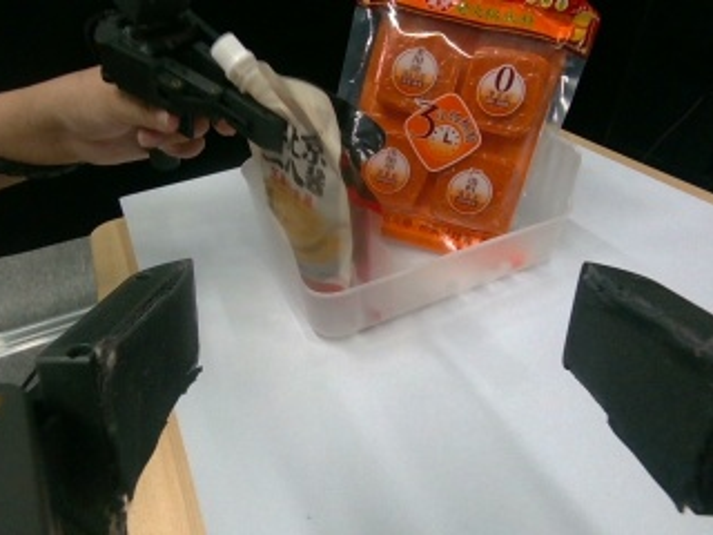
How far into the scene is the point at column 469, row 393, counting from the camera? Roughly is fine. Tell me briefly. Looks like 31 cm.
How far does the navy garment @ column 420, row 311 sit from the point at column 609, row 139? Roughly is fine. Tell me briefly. This photo doesn't show any navy garment.
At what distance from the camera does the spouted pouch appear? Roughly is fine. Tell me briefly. Estimated at 28 cm.
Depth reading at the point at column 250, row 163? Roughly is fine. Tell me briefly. 38 cm.
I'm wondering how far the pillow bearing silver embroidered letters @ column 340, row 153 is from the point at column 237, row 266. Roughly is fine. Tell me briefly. This photo doesn't show any pillow bearing silver embroidered letters.
